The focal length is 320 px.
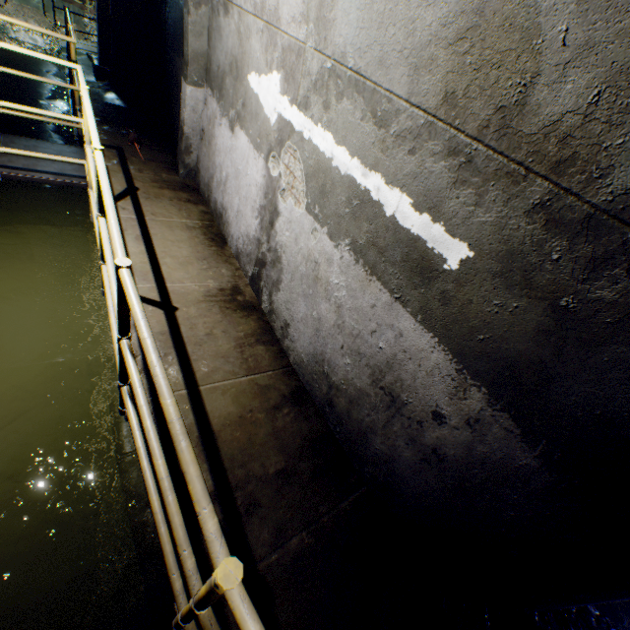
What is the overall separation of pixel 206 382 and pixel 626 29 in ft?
9.22

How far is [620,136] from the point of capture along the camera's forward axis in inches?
39.6

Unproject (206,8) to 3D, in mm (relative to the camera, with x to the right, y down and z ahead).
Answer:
(-1277, -3599, 3697)

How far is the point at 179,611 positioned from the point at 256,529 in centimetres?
61

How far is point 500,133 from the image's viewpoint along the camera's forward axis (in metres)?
1.30

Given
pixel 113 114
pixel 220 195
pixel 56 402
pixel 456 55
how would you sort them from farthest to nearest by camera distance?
pixel 113 114 > pixel 220 195 > pixel 56 402 > pixel 456 55

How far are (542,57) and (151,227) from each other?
12.6ft

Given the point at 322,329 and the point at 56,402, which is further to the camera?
the point at 56,402

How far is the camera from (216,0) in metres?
3.46

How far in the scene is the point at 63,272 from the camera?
160 inches

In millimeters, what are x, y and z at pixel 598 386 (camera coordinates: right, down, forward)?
(1133, 286, 1261)

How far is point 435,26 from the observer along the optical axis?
1.37 m

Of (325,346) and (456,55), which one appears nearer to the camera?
(456,55)

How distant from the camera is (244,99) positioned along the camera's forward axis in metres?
3.29

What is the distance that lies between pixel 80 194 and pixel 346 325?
18.2 ft

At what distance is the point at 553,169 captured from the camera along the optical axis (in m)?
1.19

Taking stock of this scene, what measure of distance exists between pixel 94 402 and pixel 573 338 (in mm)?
3767

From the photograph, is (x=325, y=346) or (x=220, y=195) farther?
(x=220, y=195)

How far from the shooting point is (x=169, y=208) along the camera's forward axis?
421 cm

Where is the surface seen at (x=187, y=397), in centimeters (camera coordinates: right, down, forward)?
(-98, 63, 243)

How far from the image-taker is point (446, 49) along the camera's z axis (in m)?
1.37

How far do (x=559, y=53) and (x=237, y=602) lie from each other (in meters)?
1.91

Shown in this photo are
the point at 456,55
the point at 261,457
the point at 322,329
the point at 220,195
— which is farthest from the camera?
the point at 220,195
